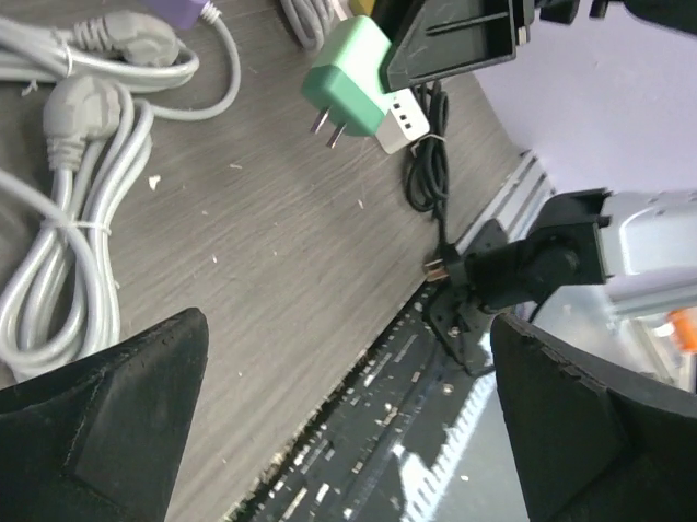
Q: The plug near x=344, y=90 doesn't move, so does the white power strip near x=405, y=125 have to travel farther from the camera or closer to the camera to get to it?
A: Closer.
Q: As seen in the picture, which way should the gripper move horizontally to make room between itself and the white power strip?
A: Left.
